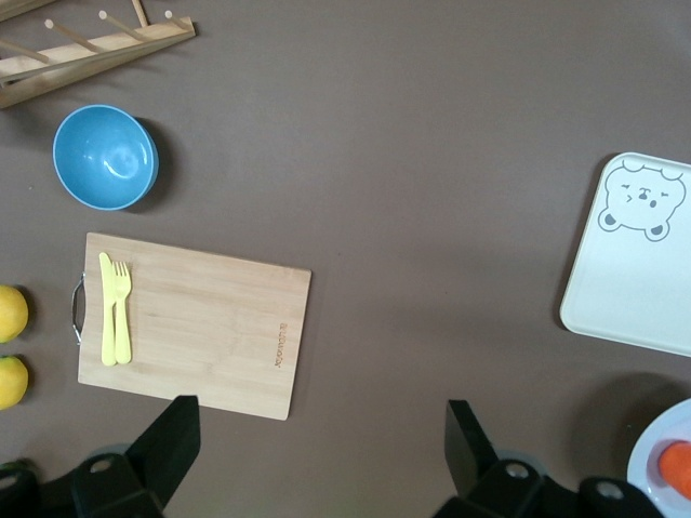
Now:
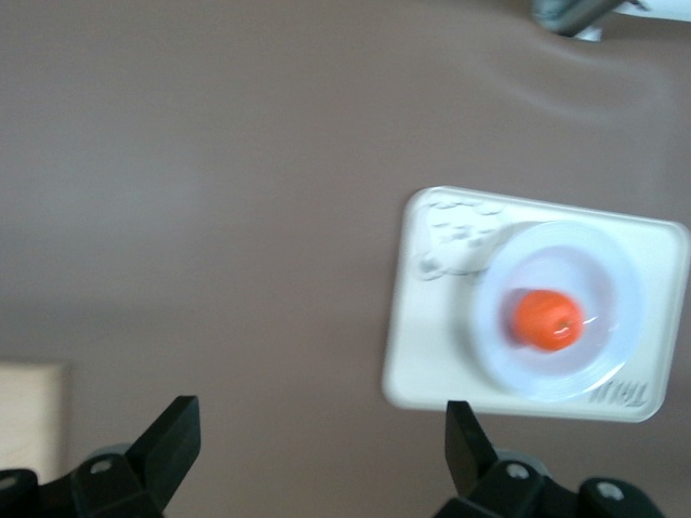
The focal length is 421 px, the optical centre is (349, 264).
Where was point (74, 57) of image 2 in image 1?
[352, 28]
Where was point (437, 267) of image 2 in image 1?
[619, 221]
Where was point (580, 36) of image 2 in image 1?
out of view
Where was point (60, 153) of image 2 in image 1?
[333, 104]
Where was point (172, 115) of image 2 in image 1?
[420, 78]
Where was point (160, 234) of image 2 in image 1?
[399, 174]
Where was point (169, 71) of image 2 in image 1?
[422, 42]
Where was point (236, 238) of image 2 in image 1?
[457, 182]
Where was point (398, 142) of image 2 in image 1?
[602, 111]
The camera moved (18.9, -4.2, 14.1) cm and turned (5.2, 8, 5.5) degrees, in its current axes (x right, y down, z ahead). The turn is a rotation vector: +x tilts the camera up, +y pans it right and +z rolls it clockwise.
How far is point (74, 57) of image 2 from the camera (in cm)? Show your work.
Same point in image 1: (352, 28)
Lens distortion: small
Corrected for the turn = (352, 28) rotated by (-5.2, -8, -5.5) degrees = (274, 77)
Shift in x = 274 − 74 = 200 px
Pixels from centre = 274 − 349 = -75 px
Depth = (focal length × move right − pixels from centre × move ahead) / shift = (421 × 18.9 − (-75) × 14.1) / 200 = (7956.9 − (-1057.5)) / 200 = 9014.4 / 200 = 45.1 cm
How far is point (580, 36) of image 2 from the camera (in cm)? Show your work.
Same point in image 1: out of view, so can't triangulate
Depth ≈ 51.1 cm
